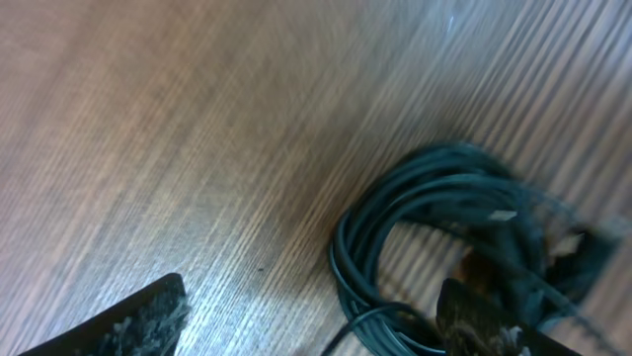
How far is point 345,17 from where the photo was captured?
0.476 ft

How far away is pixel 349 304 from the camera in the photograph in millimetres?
139

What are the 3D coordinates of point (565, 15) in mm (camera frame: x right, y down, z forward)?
(111, -73, 142)

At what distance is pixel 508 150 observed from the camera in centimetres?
14.2

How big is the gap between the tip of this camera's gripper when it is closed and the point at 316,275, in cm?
5.0

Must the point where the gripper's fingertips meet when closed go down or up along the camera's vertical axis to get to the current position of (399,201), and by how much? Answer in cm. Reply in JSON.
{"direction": "up", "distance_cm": 2.4}

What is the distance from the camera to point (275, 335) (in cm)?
14.4

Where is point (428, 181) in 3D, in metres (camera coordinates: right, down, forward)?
(0.047, 0.001, 0.136)

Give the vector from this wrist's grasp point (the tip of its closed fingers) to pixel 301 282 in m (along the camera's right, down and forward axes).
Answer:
(-0.006, 0.013, 0.049)

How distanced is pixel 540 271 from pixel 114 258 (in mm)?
188

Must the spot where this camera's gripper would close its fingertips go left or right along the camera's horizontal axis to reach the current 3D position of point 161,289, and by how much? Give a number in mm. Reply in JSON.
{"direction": "left", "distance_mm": 39}

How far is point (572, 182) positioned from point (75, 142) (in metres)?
0.227

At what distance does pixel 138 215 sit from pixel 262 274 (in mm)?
63

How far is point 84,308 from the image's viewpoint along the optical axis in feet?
0.483

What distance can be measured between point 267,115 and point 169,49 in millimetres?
55

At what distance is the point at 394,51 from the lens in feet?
0.472

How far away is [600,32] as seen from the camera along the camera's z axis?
14.1cm

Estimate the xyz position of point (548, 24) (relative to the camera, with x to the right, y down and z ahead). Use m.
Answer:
(0.104, -0.069, 0.142)

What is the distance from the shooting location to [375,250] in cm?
13.7

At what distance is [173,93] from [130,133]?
0.027 metres

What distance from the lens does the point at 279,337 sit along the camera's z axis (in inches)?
5.67

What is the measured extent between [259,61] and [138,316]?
4.48 inches
